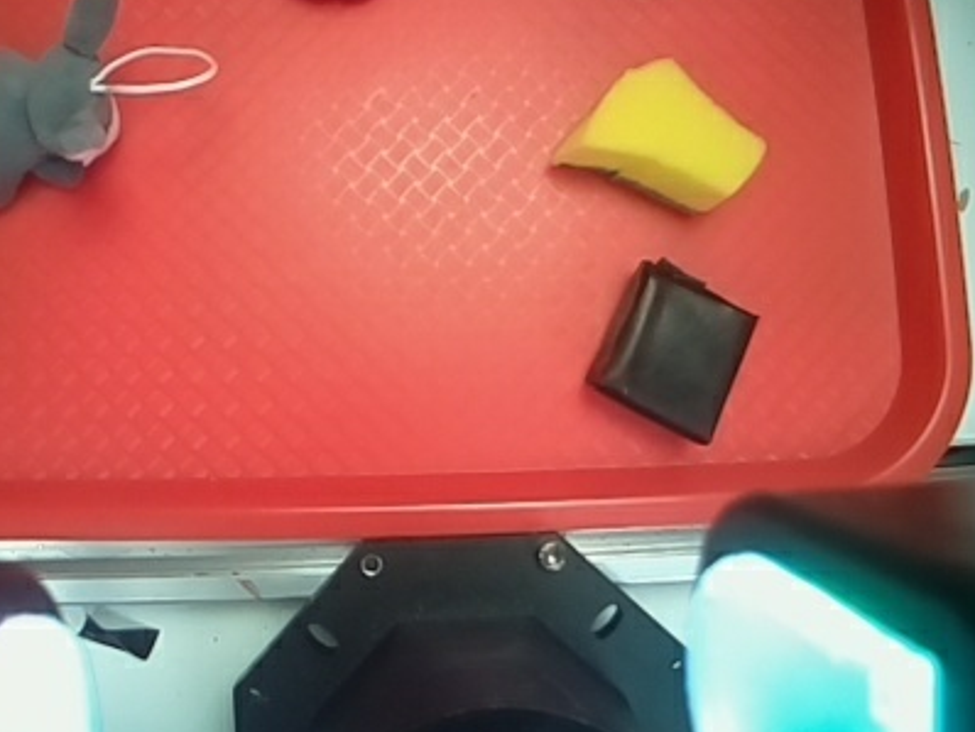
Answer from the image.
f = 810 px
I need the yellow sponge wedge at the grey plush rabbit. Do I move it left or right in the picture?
left
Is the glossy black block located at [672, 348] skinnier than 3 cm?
no
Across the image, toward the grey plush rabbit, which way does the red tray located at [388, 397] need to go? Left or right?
left
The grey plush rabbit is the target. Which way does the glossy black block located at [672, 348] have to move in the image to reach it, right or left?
left
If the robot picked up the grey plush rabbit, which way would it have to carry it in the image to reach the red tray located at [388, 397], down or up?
down
